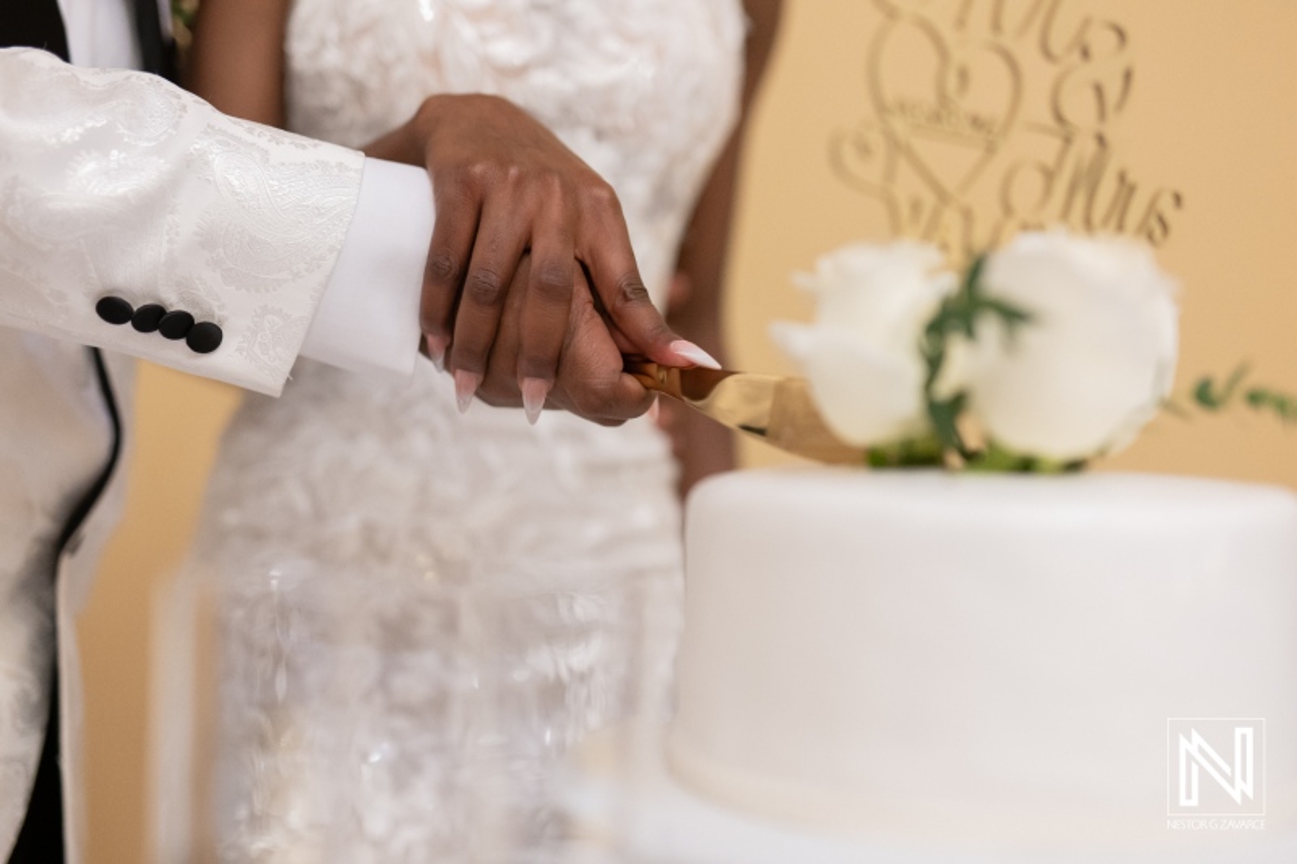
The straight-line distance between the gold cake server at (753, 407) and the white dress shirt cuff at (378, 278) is 18.1 cm.
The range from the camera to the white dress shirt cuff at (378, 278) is 84.9 cm.
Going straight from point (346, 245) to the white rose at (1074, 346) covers 32.6 cm.
